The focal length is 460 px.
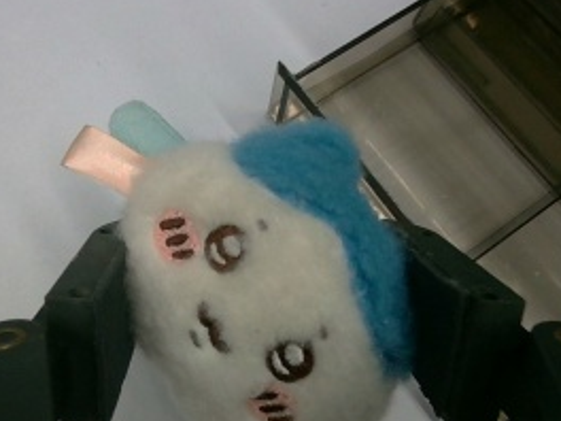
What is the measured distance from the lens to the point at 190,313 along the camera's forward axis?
0.213 ft

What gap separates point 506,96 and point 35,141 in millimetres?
170

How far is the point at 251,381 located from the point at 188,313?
0.013m

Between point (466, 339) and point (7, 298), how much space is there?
0.429 feet

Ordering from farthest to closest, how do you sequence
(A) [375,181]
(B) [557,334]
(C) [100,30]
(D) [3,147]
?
1. (C) [100,30]
2. (D) [3,147]
3. (A) [375,181]
4. (B) [557,334]

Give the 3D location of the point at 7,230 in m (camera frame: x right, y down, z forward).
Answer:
(-0.090, 0.007, 0.142)

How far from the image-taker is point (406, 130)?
0.566ft

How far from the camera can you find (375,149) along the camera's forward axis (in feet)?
0.552

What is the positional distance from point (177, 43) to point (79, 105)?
4.4cm

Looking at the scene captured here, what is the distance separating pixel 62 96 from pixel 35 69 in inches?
0.64

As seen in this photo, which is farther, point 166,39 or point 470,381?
point 166,39

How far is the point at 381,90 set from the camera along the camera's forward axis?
0.578 ft

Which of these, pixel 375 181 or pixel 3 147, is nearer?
pixel 375 181

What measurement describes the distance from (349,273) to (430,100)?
0.424ft

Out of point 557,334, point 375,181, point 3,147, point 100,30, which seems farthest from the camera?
point 100,30

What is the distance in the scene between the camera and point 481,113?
17.8 centimetres

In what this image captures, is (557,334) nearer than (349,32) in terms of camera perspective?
Yes

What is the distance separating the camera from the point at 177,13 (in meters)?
0.178

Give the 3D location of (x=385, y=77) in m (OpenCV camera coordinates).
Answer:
(0.038, -0.049, 0.178)

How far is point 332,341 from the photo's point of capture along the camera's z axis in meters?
0.065

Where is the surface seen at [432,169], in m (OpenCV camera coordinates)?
(0.052, -0.014, 0.169)

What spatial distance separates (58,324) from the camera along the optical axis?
59 millimetres

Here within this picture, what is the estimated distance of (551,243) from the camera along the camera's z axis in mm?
166
